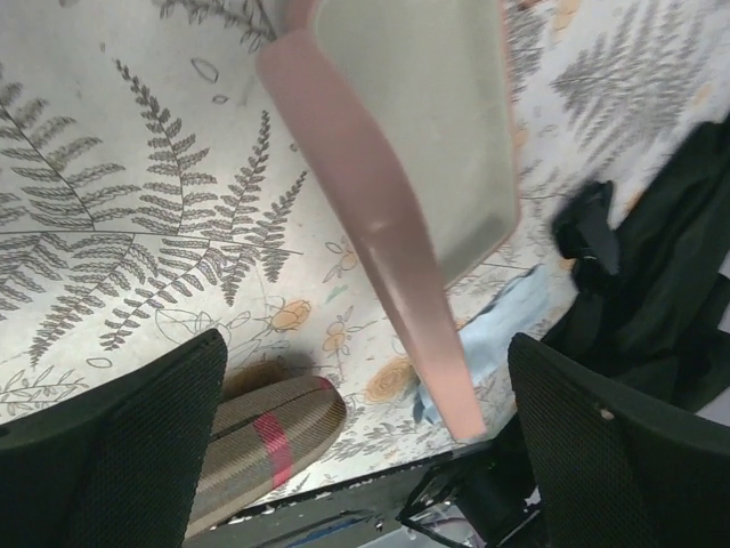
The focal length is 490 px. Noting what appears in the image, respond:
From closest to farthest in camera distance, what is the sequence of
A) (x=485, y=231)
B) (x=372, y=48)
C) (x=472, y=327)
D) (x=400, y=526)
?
(x=372, y=48) < (x=485, y=231) < (x=472, y=327) < (x=400, y=526)

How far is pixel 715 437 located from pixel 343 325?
18.6cm

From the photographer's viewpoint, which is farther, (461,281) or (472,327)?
(472,327)

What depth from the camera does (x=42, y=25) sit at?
111mm

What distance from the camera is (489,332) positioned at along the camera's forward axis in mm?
350

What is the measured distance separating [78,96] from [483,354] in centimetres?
29.9

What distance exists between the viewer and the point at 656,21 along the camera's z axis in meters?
0.241

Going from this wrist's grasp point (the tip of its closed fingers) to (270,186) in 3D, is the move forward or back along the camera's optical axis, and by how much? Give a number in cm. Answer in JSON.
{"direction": "forward", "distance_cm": 2.3}

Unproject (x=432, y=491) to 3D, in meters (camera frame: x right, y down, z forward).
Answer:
(0.068, 0.218, 0.486)

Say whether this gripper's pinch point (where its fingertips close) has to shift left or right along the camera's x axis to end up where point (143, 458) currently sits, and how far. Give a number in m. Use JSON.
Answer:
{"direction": "left", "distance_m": 0.044}

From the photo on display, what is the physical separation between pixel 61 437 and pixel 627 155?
0.337 meters

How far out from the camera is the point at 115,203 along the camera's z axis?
0.473 feet

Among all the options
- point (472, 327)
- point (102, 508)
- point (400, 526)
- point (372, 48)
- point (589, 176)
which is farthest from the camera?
point (400, 526)

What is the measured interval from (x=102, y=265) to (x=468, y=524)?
1.788 feet

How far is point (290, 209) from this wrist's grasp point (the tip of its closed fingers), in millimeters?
62

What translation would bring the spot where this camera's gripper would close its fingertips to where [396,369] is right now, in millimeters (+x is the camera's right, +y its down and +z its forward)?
(19, 40, 159)

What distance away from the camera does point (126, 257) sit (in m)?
0.157

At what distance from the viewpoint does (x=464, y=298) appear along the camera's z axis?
0.303 meters

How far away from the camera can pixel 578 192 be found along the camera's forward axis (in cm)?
30.3

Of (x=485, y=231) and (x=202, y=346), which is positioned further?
(x=485, y=231)

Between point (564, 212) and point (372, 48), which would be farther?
point (564, 212)

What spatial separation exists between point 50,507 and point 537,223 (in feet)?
0.921

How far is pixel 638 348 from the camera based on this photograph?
45.2 centimetres

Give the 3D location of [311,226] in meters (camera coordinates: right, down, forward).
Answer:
(-0.021, -0.019, 0.194)

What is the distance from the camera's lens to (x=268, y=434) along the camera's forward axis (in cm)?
20.8

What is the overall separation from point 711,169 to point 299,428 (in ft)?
1.198

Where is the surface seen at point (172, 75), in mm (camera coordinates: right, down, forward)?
(-51, -53, 132)
